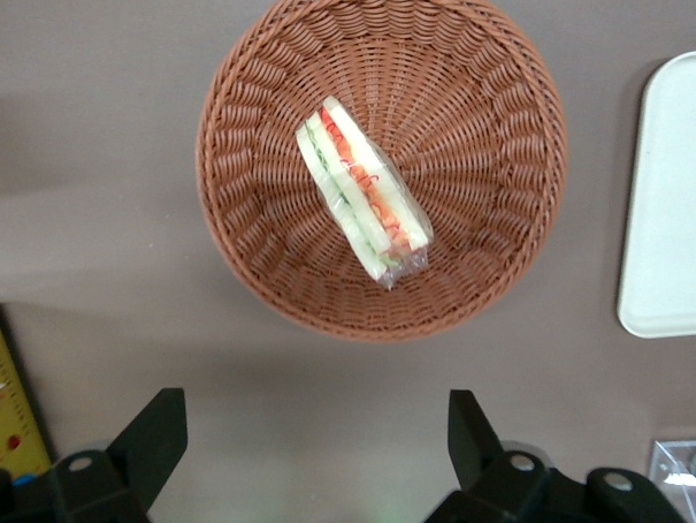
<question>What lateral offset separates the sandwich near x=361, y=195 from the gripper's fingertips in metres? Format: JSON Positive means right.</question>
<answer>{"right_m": 0.019}</answer>
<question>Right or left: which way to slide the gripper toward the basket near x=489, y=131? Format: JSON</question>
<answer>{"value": "right"}</answer>
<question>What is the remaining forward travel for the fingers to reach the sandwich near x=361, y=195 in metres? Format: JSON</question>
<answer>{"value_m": 0.163}</answer>
